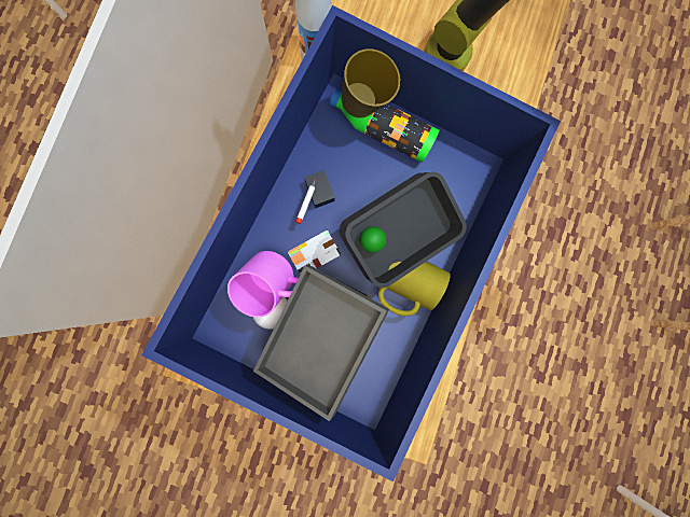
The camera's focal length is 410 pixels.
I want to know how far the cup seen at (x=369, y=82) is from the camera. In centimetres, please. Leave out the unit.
71.3
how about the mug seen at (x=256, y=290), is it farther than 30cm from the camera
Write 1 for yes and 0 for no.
1
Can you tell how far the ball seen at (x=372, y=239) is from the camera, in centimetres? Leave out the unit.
63.6
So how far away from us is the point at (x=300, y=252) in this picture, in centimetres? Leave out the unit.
76.5
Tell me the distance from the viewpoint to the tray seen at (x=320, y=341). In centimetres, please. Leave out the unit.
60.8
